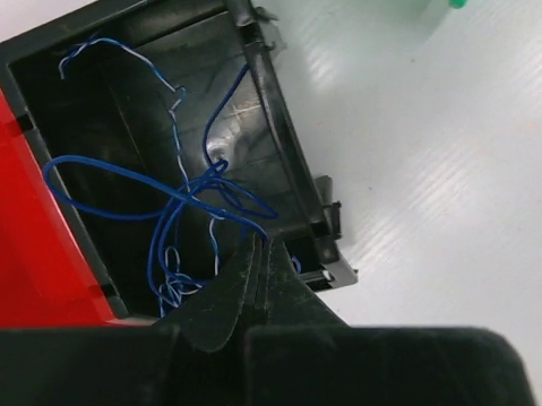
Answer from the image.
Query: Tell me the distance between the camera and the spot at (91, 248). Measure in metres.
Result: Approximately 0.221 meters
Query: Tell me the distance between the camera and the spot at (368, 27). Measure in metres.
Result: Approximately 0.239 meters
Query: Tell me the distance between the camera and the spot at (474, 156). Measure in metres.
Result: Approximately 0.252 meters
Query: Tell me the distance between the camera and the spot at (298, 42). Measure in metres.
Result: Approximately 0.248 meters
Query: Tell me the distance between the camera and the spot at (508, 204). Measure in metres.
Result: Approximately 0.257 meters
